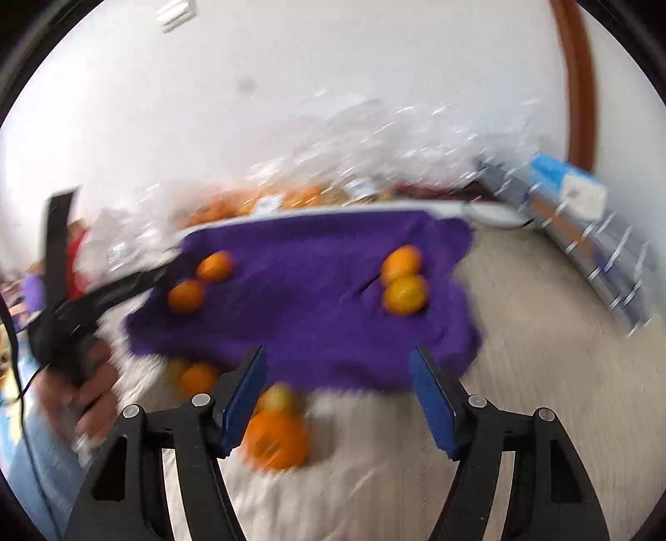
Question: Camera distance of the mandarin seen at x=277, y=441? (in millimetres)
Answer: 124 mm.

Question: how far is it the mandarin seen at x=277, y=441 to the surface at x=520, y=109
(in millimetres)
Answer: 609 mm.

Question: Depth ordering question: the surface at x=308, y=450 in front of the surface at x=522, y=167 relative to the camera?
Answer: Yes.

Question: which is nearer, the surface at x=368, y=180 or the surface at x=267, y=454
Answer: The surface at x=267, y=454.

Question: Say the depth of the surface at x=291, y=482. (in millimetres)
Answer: 131 mm.

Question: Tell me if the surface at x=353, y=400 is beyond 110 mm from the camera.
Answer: Yes.

